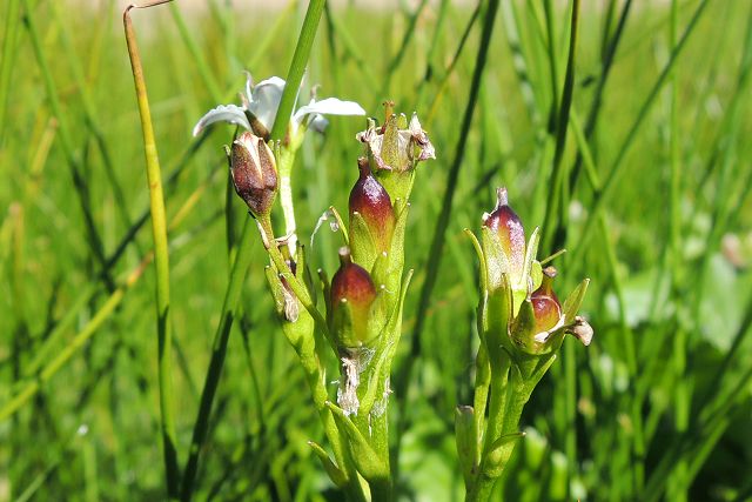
> What's the camera depth reading for the seed capsule located at (350, 302)? In cm, please. A rough figure will do. Write numbers in words.
Twelve centimetres
> Between the surface at (502, 248) and the green leaf located at (467, 441), what's the distance? In cm, please. A rough figure will do. Write numbers in words.
Two centimetres
> Estimate depth: the dark red seed pod located at (373, 206). In cm, please. A rough figure will do. Write numbers in words.
Thirteen centimetres
> Distance of the green sepal located at (384, 350) from the lens? In cm, please. A rough figure will do. Write numbers in words.
Thirteen centimetres
> Say the depth of the green leaf located at (467, 441). In cm, please. A rough figure will do. Write numbers in words.
Fourteen centimetres
